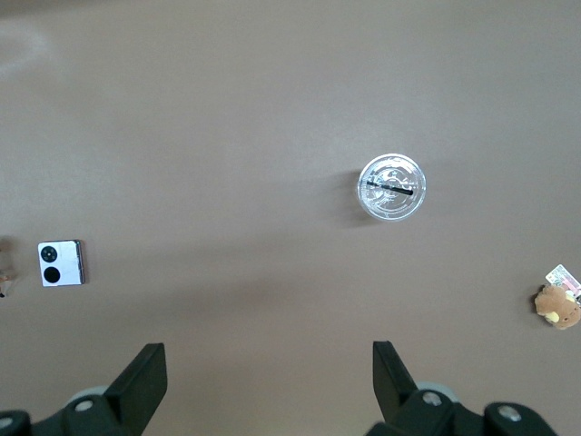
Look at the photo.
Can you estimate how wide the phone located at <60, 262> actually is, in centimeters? 8.2 cm
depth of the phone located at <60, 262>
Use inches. 25.9 in
